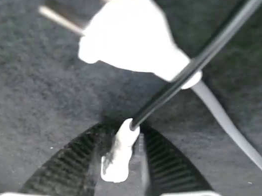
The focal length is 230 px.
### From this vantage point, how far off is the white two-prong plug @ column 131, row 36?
70 mm

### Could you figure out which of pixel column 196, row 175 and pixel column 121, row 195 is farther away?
pixel column 121, row 195

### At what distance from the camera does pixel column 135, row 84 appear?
95 mm

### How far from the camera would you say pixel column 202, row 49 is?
77 mm

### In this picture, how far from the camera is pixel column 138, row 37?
71 mm

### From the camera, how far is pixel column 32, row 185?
83 mm

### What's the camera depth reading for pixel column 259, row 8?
65 mm

